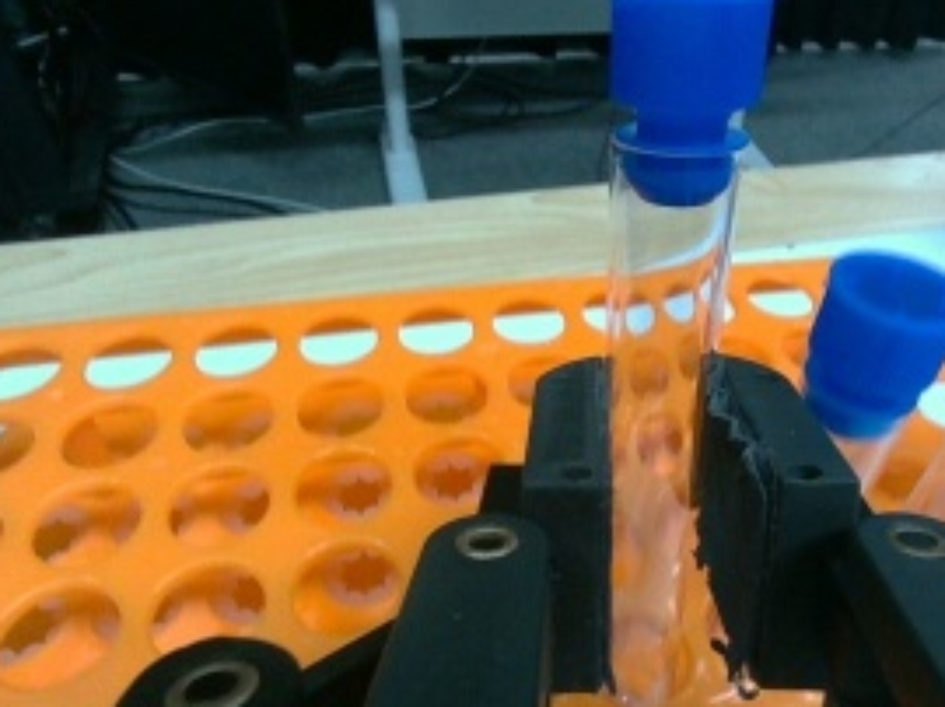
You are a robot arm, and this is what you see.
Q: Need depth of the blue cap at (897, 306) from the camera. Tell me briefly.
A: Depth: 0.087 meters.
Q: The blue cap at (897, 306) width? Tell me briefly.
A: 0.015 meters, roughly.
